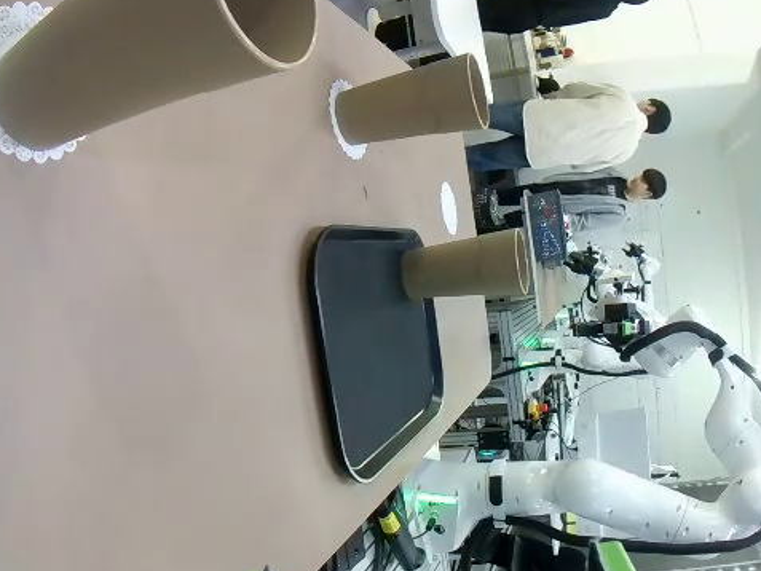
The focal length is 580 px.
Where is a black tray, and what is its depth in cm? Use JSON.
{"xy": [377, 338], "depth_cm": 66.0}
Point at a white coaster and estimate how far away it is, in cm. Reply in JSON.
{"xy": [2, 31], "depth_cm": 20.2}
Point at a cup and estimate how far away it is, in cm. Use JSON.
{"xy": [437, 98], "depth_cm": 57.0}
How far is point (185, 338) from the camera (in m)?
0.357
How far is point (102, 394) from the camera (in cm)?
28.5
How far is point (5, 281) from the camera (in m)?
0.223
